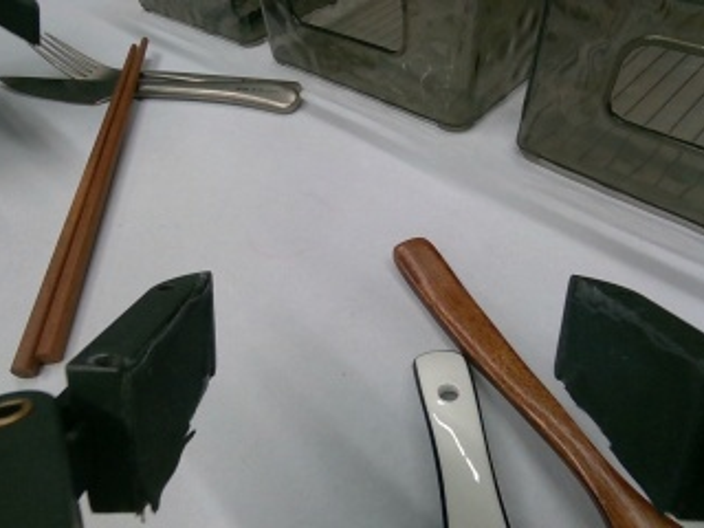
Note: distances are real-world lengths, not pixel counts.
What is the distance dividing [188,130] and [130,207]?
63mm

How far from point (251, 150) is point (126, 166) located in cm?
6.9

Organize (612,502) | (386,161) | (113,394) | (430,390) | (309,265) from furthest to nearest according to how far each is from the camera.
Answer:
1. (386,161)
2. (309,265)
3. (430,390)
4. (612,502)
5. (113,394)

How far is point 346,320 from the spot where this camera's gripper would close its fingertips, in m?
0.062

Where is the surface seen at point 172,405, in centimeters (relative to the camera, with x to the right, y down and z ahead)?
(-2.8, 2.2, 7.3)

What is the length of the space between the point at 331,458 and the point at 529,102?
0.525 ft

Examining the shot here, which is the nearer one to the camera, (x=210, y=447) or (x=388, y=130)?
(x=210, y=447)

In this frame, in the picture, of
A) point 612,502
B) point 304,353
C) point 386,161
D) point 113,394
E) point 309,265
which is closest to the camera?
point 113,394

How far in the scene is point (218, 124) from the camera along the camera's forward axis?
26.7cm

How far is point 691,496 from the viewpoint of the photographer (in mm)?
68

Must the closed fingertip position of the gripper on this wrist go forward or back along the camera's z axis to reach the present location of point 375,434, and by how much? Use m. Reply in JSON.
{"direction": "forward", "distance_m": 0.032}

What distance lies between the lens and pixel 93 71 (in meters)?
0.319

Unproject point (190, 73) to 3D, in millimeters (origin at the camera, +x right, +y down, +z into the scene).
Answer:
(-103, -121, 299)

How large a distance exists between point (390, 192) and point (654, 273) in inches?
4.15

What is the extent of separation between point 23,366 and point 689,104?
0.997ft

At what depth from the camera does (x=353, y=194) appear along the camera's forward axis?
21.6cm

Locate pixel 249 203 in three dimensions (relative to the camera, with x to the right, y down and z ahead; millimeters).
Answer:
(-47, -28, 220)

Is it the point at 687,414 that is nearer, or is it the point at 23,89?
the point at 687,414

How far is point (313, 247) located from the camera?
7.76 inches

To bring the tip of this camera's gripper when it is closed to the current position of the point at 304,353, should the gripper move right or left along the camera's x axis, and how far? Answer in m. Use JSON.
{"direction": "left", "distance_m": 0.022}

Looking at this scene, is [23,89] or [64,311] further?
[23,89]

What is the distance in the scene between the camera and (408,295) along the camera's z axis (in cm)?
17.6

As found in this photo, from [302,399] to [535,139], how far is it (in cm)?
14.7

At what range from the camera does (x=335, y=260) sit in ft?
0.627

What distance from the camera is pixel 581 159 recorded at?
199mm

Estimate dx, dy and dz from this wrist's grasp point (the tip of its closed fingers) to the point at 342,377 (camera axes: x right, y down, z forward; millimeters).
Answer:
(-9, 31, 45)

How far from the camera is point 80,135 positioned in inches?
10.93
